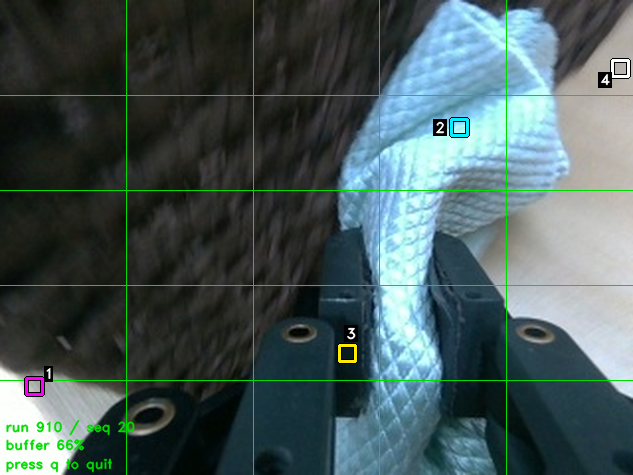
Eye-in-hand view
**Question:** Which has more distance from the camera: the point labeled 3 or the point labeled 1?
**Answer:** The point labeled 1 is deeper.

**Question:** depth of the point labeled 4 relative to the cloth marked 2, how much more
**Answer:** The gap is 8.1 cm.

